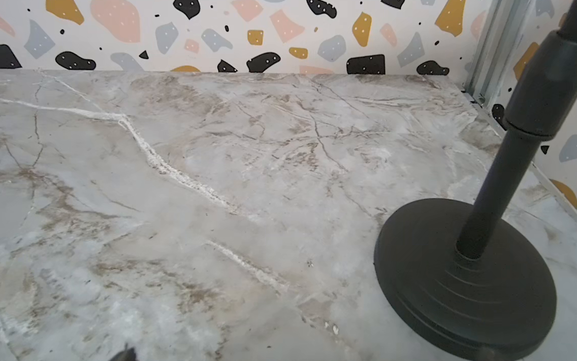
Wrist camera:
Input: What depth would a depth sensor at the camera report for the spot at pixel (89, 221) in inches? Roughly is fine. Digits only.
Output: 10
Input: Using depth, how far is the spot at pixel (89, 221) from the spot at pixel (379, 258) in inches? Roughly is fine. Digits only.
Output: 8
Input: From the camera, how far is the spot at pixel (208, 202) in inches? Roughly is fine. Digits only.
Output: 11
Input: How much distance separates the camera from the spot at pixel (237, 176) in inches? Roughly is fine. Digits only.
Output: 12
